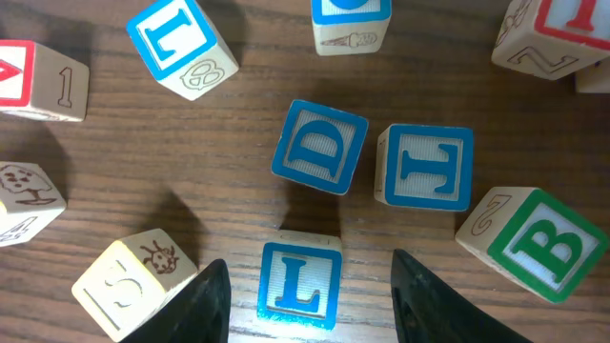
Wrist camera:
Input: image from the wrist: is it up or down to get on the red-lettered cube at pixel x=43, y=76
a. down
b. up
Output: b. up
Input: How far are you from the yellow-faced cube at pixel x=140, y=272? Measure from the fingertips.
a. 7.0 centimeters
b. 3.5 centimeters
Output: a. 7.0 centimeters
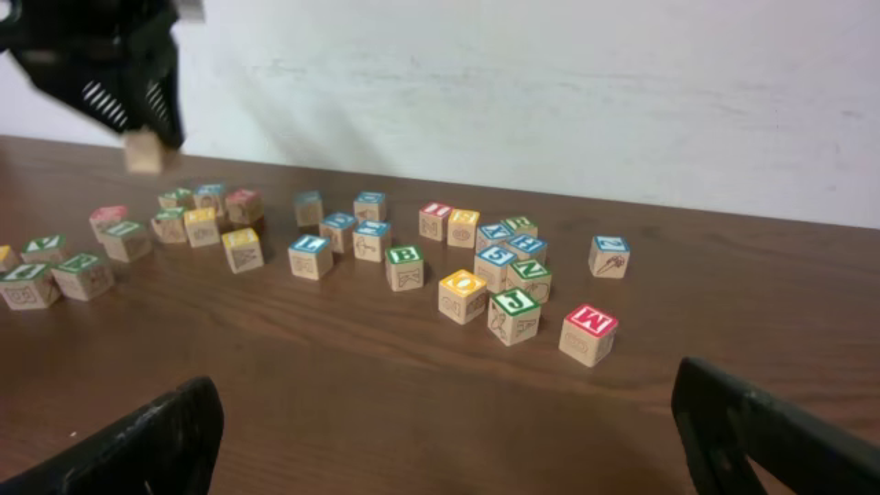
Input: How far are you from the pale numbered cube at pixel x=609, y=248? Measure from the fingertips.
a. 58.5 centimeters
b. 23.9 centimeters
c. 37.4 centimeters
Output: c. 37.4 centimeters
